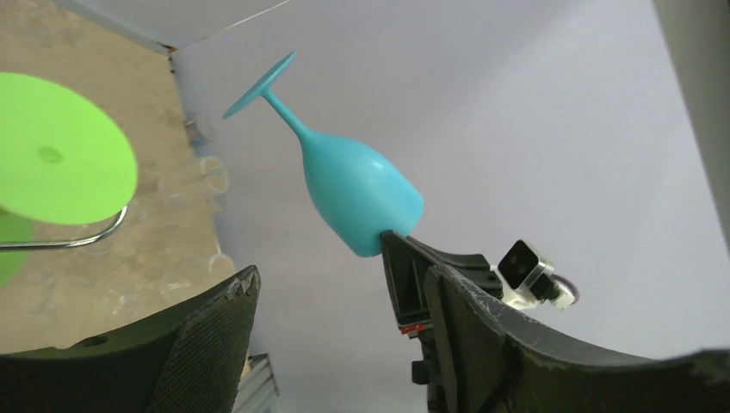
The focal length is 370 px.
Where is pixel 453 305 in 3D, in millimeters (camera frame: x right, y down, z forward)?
(27, 31, 122)

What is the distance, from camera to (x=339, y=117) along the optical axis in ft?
2.55

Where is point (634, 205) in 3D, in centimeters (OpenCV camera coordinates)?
(46.6, -0.9, 64.8)

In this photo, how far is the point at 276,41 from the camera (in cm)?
80.6

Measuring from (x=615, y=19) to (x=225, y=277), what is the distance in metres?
0.78

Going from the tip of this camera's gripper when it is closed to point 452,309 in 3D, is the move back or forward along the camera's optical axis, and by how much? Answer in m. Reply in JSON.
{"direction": "back", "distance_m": 0.024}

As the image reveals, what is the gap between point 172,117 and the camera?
0.77m

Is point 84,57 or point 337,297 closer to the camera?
point 84,57

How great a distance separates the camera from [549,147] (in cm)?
67.9

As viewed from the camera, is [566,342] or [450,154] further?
[450,154]

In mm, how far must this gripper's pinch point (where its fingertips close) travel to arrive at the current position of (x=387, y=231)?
165

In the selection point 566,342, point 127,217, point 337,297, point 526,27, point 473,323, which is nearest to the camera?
point 566,342

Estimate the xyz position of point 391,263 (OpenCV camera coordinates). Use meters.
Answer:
(0.018, 0.046, 0.319)

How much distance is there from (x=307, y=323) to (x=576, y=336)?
0.54m

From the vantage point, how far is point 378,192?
304mm

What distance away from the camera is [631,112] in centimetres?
64.3

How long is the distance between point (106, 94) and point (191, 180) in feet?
0.86

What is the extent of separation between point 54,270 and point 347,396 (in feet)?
1.92

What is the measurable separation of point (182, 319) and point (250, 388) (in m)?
0.78

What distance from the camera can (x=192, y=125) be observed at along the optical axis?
0.81 m

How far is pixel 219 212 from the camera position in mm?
853

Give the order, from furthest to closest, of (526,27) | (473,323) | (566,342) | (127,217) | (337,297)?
(337,297)
(526,27)
(127,217)
(473,323)
(566,342)

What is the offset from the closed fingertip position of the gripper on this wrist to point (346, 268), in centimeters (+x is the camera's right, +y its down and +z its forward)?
(-4.3, 10.0, 63.9)

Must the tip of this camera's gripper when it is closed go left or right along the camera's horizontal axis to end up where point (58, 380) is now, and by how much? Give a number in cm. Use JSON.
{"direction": "left", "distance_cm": 3.7}

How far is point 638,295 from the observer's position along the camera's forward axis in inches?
25.65

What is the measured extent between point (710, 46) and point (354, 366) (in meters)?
0.89

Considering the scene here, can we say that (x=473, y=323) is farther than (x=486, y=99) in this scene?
No
